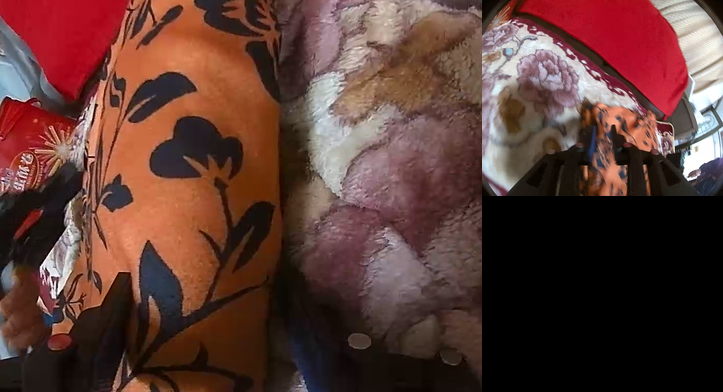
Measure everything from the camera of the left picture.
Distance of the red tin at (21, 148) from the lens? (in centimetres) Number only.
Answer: 58.7
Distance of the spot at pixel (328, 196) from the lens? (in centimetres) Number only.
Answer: 12.1
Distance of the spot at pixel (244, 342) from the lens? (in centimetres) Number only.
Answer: 9.9
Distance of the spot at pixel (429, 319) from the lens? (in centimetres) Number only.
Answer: 8.2
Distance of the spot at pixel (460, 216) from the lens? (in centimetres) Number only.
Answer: 8.1
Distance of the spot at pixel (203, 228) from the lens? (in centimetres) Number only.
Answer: 9.4
